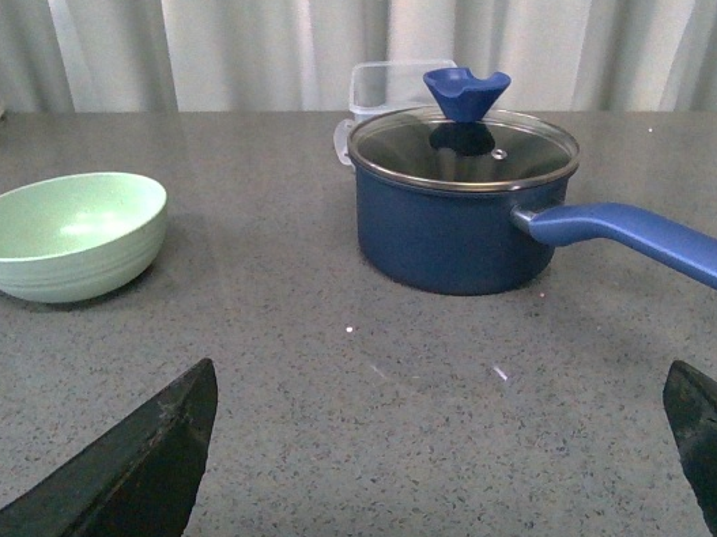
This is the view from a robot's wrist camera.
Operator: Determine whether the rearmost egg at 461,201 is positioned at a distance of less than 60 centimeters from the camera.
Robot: Rearmost egg not visible.
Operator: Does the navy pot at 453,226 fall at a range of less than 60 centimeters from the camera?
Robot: Yes.
